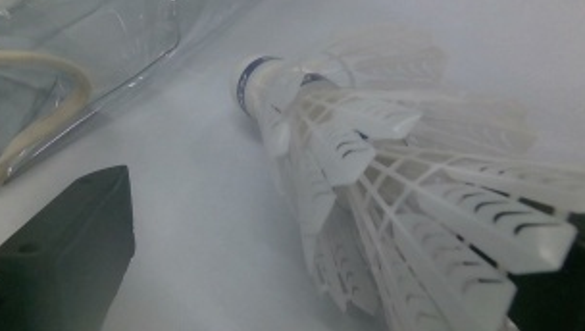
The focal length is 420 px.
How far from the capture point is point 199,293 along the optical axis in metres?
0.133

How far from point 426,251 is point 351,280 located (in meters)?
0.064

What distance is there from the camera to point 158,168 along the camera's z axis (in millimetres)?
171

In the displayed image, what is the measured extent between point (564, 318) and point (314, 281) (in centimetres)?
6.5

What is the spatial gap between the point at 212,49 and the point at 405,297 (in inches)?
6.81

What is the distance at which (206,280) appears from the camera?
136 millimetres

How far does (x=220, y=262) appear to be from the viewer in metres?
0.139

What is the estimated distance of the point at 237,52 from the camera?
0.678 feet

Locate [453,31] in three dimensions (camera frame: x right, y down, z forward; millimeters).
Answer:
(67, -56, 181)

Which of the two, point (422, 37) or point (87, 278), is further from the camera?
point (422, 37)

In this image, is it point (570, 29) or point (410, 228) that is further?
point (570, 29)

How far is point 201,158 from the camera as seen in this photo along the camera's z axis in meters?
0.170

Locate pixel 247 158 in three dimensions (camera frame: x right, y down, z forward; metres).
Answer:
(-0.018, -0.003, 0.164)

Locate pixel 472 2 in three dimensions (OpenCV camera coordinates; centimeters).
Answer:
(7.8, -7.2, 18.9)

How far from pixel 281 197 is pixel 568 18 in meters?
0.132

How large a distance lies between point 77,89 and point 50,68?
0.063ft

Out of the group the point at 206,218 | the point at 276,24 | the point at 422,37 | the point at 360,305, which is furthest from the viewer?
the point at 276,24

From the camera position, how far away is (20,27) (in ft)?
0.951

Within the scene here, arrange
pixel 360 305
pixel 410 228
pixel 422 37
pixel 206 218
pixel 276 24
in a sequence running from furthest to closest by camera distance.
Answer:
pixel 276 24 → pixel 422 37 → pixel 206 218 → pixel 360 305 → pixel 410 228

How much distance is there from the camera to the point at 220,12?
0.235 metres

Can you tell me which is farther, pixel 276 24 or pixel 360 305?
pixel 276 24

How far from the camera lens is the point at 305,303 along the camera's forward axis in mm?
125

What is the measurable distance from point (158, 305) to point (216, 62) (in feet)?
0.399
